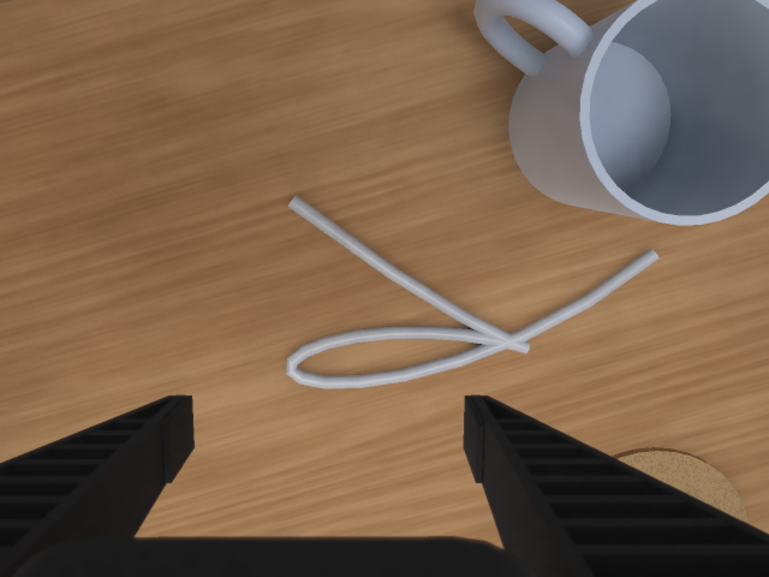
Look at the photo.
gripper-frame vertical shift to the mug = 9cm up.
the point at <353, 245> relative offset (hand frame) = 0cm to the right, 3cm up, 13cm forward.
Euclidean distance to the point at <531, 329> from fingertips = 16cm.
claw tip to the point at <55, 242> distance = 19cm.
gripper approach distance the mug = 13cm.
